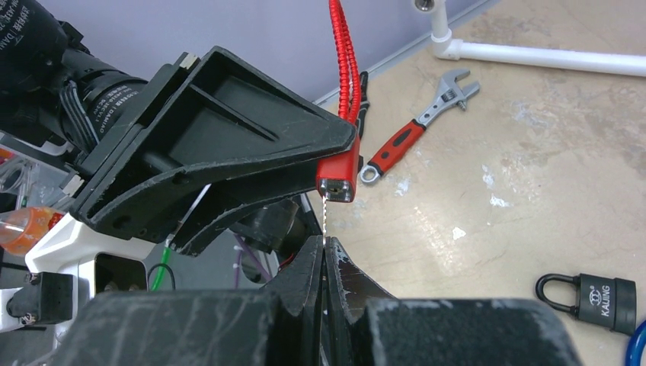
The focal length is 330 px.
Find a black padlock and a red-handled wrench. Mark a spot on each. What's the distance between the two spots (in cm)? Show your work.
Black padlock: at (604, 308), depth ≈ 34.8 cm
Red-handled wrench: at (452, 95), depth ≈ 53.9 cm
Gap across the image ≈ 29.3 cm
Depth gap = 53.9 - 34.8 = 19.1 cm
Straight-line distance = √(gap across the image² + depth gap²) = √(29.3² + 19.1²) = 35.0 cm
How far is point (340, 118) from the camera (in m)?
0.155
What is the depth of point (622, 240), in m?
0.386
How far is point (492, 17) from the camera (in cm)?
58.8
